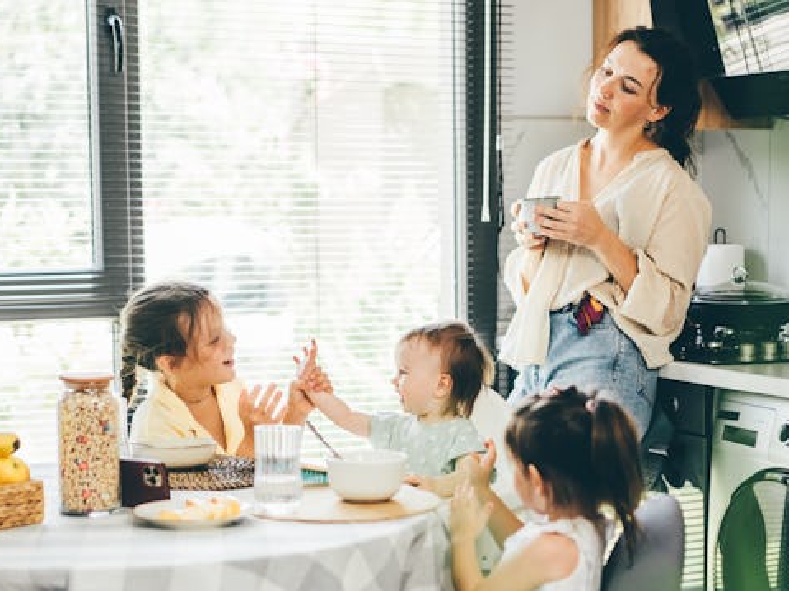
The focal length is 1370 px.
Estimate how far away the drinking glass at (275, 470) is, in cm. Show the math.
Opposite edges: (278, 424), (278, 515)
Real size: about 14.2 cm
Apparent size = 515 - 424 = 91 px
Depth = focal length * real size / apparent size = 1370 * 14.2 / 91 = 213.8 cm
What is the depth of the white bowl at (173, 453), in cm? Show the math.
Opposite edges: (131, 455), (217, 452)
Real size: about 15.2 cm
Apparent size = sqrt((217 - 131)^2 + (455 - 452)^2) = 86 px
Depth = focal length * real size / apparent size = 1370 * 15.2 / 86 = 242.1 cm
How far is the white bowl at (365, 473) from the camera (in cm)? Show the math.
Opposite edges: (327, 476), (403, 476)
Real size: about 11.9 cm
Apparent size = 403 - 327 = 76 px
Depth = focal length * real size / apparent size = 1370 * 11.9 / 76 = 214.5 cm
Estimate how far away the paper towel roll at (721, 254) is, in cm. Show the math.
Opposite edges: (720, 227), (720, 286)
Real size: about 15.8 cm
Apparent size = 286 - 227 = 59 px
Depth = focal length * real size / apparent size = 1370 * 15.8 / 59 = 366.9 cm
